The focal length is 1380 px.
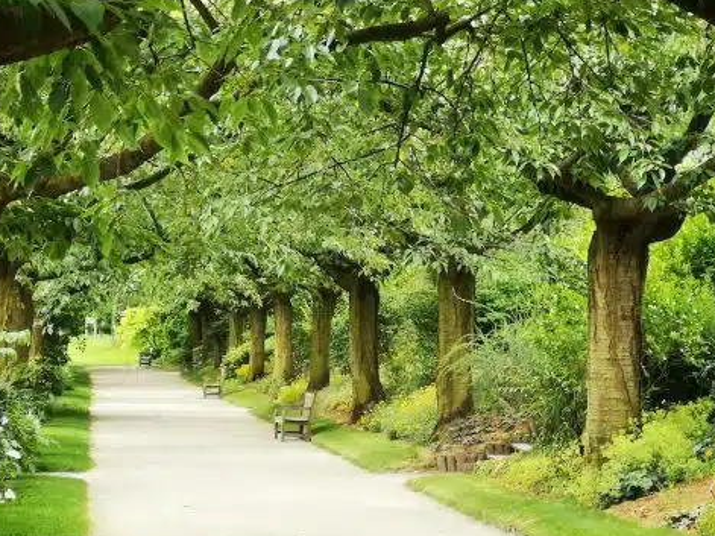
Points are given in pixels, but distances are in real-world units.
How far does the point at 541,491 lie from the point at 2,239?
7533 millimetres

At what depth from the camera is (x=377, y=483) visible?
21.2 metres

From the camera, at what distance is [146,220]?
2100 cm

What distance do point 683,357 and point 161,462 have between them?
955cm

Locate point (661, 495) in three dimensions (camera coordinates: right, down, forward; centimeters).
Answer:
(339, 255, 1567)

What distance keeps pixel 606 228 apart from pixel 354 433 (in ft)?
44.0

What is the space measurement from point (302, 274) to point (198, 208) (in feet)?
36.8

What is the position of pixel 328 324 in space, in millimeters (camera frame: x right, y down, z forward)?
(-801, 1558, 38373)

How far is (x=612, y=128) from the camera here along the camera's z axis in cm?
1458

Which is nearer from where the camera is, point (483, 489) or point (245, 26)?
point (245, 26)

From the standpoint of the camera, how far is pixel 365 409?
105ft

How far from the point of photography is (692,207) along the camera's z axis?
15.9 meters

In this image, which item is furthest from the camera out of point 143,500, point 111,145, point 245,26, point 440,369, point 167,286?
point 167,286

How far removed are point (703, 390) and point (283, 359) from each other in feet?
87.7

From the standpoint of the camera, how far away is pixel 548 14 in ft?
35.0

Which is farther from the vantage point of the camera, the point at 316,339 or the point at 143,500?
the point at 316,339

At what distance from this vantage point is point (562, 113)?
39.1ft

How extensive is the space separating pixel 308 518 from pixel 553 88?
6.05m

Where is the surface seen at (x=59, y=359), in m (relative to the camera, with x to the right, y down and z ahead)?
(-11.49, 3.52, 52.86)

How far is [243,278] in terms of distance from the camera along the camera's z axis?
36824 mm

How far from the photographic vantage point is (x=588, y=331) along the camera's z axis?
18.7 meters

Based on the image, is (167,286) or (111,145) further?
(167,286)

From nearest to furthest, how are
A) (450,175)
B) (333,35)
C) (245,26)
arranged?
(245,26) → (333,35) → (450,175)
